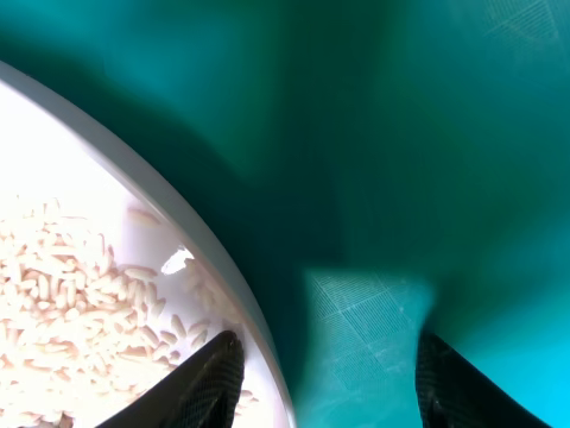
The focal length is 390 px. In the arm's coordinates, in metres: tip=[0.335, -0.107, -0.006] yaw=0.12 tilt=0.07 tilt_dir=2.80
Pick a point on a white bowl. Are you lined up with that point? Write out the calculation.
White bowl: at (30, 146)
Where the gripper would land: (327, 351)
Gap right in the image ≈ -0.056 m
Gap up in the image ≈ 0.052 m
Image right, in the arm's axes = (cos(yaw), sin(yaw)) = (cos(0.12), sin(0.12)) = (0.993, 0.120)
Image up, in the arm's axes = (-sin(yaw), cos(yaw)) = (-0.120, 0.993)
Move = gap right * image right + gap up * image up = -0.056 * (0.993, 0.120) + 0.052 * (-0.120, 0.993) = (-0.062, 0.045) m
Goal = tip + move = (0.335, -0.107) + (-0.062, 0.045) = (0.273, -0.062) m
Distance to move = sqrt((-0.062)^2 + 0.045^2) = 0.077 m
Lined up (within 0.02 m)? 0.077 >= 0.02, so no
